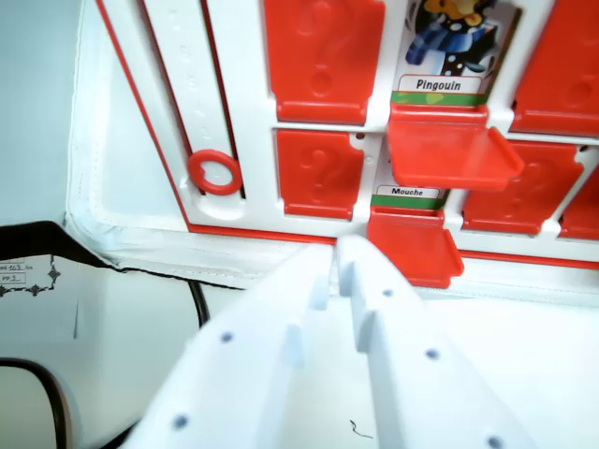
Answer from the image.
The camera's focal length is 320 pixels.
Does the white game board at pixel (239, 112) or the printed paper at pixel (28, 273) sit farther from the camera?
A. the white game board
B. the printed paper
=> B
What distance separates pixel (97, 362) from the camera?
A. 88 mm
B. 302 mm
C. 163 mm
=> C
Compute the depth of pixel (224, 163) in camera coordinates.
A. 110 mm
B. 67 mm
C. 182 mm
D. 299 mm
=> A
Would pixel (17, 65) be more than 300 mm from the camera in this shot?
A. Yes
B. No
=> B
